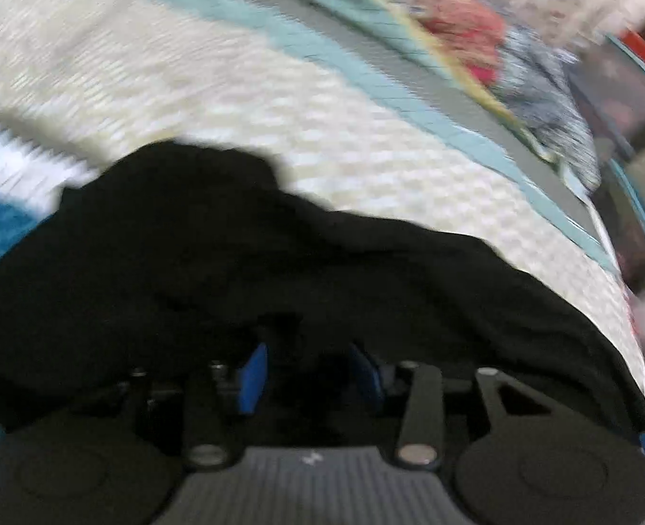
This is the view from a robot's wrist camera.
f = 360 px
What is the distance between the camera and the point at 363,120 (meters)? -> 0.375m
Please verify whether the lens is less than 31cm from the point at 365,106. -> No
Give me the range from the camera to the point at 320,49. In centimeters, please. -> 41.5cm
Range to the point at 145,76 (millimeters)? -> 234mm
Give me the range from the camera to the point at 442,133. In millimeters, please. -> 471mm
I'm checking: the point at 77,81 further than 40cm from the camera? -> No
